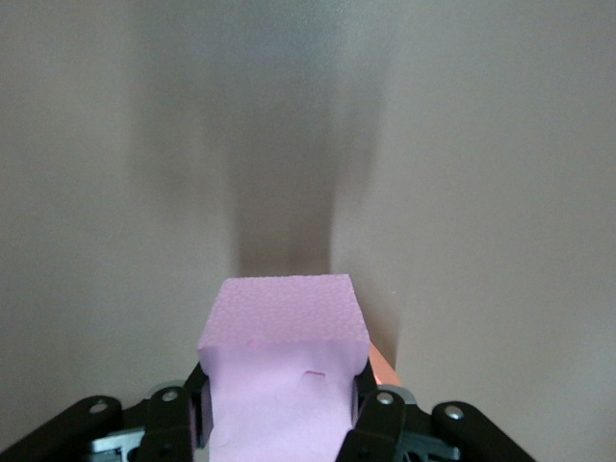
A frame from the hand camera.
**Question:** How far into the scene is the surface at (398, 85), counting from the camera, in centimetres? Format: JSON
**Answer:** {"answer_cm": 22.1}

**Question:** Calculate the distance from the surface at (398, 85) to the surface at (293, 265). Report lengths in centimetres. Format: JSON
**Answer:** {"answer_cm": 12.8}

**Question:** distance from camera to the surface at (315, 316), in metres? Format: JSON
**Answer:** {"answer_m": 0.141}

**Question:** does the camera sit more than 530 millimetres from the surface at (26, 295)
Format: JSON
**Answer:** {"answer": false}

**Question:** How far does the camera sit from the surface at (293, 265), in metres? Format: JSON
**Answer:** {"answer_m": 0.244}

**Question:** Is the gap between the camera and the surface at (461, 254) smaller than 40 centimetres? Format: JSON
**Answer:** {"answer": true}

